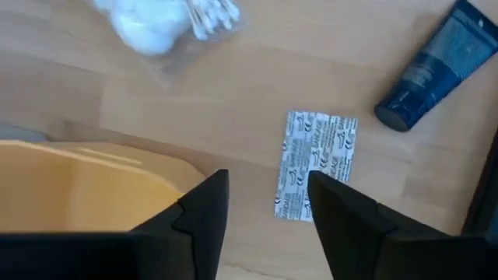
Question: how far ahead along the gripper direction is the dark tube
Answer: Approx. 8.0 cm

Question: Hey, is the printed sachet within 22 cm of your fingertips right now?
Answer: Yes

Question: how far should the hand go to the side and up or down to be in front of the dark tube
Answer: 11.9 cm to the right and 4.2 cm up

